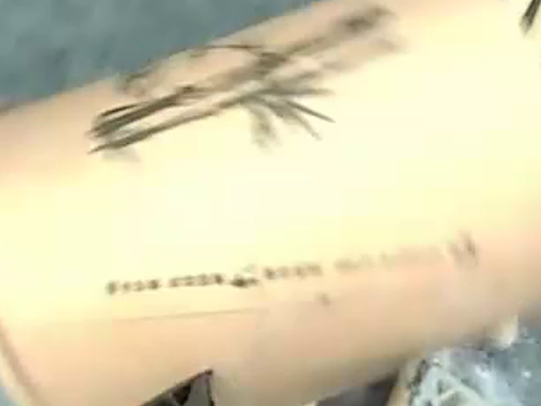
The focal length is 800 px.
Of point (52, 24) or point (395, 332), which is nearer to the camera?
point (395, 332)

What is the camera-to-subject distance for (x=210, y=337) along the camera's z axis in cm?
13.7

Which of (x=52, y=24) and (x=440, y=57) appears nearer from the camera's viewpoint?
(x=440, y=57)

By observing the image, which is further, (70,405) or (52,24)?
(52,24)

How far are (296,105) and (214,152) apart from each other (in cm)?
1.6

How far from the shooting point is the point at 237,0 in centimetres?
17.1

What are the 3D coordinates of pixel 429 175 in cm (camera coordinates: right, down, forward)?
(2.6, -0.4, 13.2)

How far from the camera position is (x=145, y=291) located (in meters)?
0.135

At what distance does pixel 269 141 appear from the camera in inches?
5.31

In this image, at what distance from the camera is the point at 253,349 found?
13.9 cm

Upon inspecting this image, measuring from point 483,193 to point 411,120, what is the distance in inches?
0.65

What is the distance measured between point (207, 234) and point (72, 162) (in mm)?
28

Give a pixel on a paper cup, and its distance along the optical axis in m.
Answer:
(271, 237), 0.133 m

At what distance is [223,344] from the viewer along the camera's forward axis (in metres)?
0.138

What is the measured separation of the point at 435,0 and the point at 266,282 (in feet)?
0.184

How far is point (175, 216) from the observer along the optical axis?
135 millimetres

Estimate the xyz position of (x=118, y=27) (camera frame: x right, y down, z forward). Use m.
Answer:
(-0.032, -0.037, 0.175)

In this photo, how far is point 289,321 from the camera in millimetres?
137
